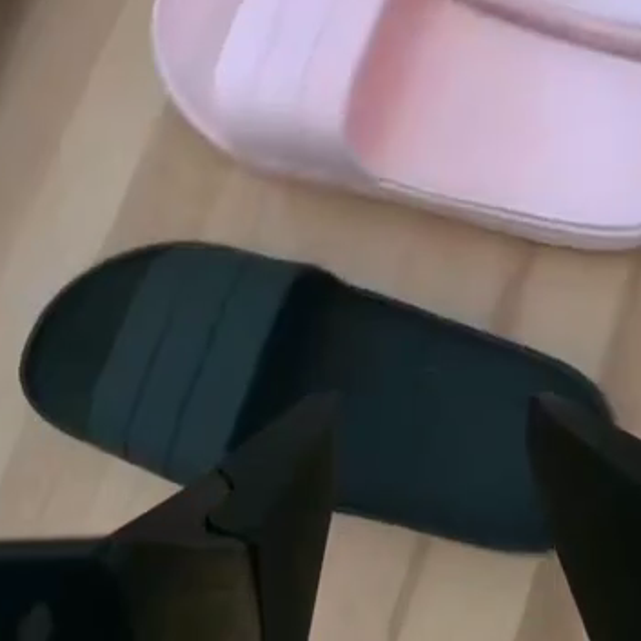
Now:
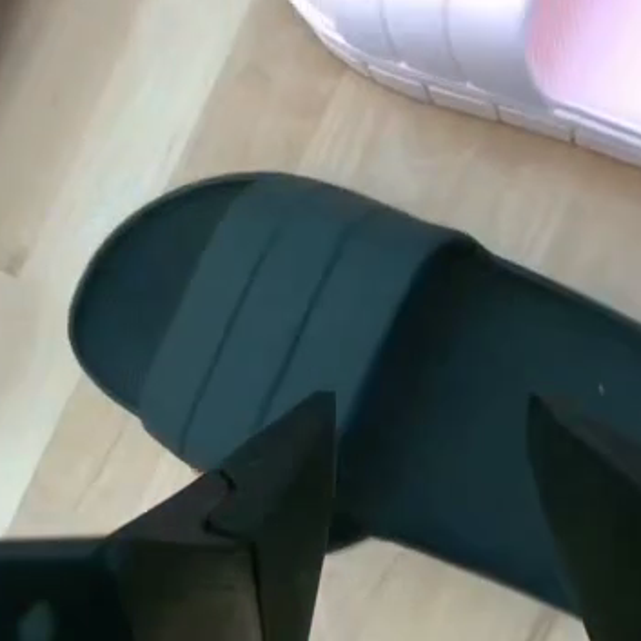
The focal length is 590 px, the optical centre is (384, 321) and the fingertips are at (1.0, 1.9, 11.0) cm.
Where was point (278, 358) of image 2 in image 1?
[193, 372]
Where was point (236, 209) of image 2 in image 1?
[153, 272]
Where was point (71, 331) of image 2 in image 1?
[24, 383]
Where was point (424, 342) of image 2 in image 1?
[302, 351]
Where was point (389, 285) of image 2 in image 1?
[269, 307]
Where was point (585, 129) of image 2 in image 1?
[401, 195]
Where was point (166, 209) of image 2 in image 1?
[97, 276]
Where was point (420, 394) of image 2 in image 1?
[302, 391]
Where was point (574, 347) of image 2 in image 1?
[410, 342]
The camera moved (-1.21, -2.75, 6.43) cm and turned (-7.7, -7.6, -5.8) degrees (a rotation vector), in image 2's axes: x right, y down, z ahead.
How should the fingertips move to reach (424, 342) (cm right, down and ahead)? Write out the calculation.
Match in image 1: (302, 351)
Lens distortion: small
With the camera's turn undone = (302, 351) rotated by (7.7, 7.6, 5.8) degrees = (382, 267)
Disparity in y = 267 - 342 = -75 px
Pixels from centre = 267 - 321 = -54 px
Depth = (focal length · move down - pixels from centre · move ahead) / disparity = (590 · (-2.75) - (-54) · 6.43) / (-75) = (-1622.5 - (-347.22)) / (-75) = -1275.28 / (-75) = 17.0 cm
Right of the camera = (x - centre x) · depth / focal length = (424 - 384) · 17.0 / 590 = 1.2 cm
Down from the camera = (y - centre y) · depth / focal length = (342 - 321) · 17.0 / 590 = 0.6 cm
Offset = (right, down, depth) - fingertips = (1.2, 0.6, 17.0) - (1.0, 1.9, 11.0) = (0.2, -1.3, 6.0) cm
Between the fingers? no
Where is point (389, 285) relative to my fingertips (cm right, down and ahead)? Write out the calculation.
Match in image 1: (269, 307)
Lens distortion: small
With the camera's turn undone = (269, 307) rotated by (7.7, 7.6, 5.8) degrees = (354, 220)
Disparity in y = 220 - 285 = -65 px
Pixels from centre = 220 - 321 = -101 px
Depth = (focal length · move down - pixels from centre · move ahead) / disparity = (590 · (-2.75) - (-101) · 6.43) / (-65) = (-1622.5 - (-649.43)) / (-65) = -973.07 / (-65) = 15.0 cm
Right of the camera = (x - centre x) · depth / focal length = (389 - 384) · 15.0 / 590 = 0.1 cm
Down from the camera = (y - centre y) · depth / focal length = (285 - 321) · 15.0 / 590 = -0.9 cm
Offset = (right, down, depth) - fingertips = (0.1, -0.9, 15.0) - (1.0, 1.9, 11.0) = (-0.9, -2.8, 4.0) cm
Between the fingers? no
